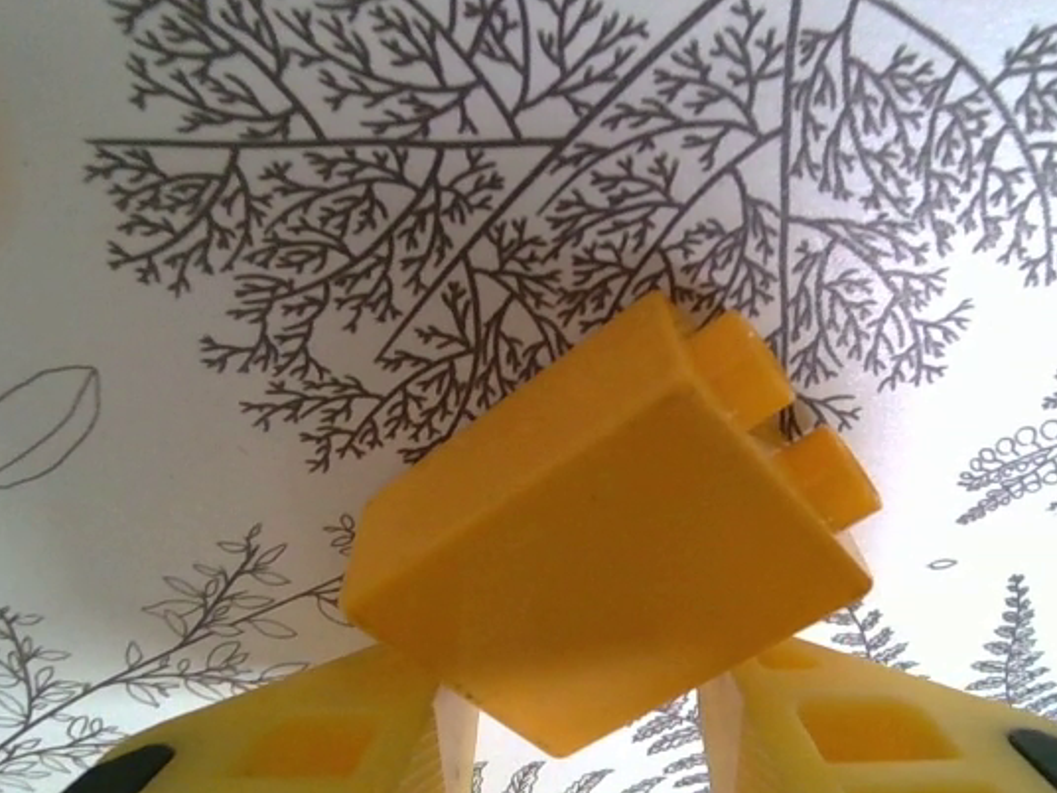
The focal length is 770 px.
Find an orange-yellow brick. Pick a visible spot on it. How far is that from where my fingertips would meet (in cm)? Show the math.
Where the fingertips would meet: pixel (589, 655), depth: about 9.4 cm
Orange-yellow brick: pixel (618, 535), depth: about 6.5 cm
Ahead = object depth - fingertip depth = 6.5 - 9.4 = -2.9 cm
Right of the fingertips: about 0.2 cm
Down from the fingertips: about -2.1 cm
Total distance = sqrt(ahead^2 + right^2 + down^2) = sqrt((-2.9)^2 + 0.2^2 + (-2.1)^2) = 3.6 cm
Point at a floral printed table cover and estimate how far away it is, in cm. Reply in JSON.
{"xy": [298, 170], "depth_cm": 6.3}
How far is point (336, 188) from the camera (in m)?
0.064
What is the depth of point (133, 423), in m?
0.075
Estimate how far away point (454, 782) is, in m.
0.080
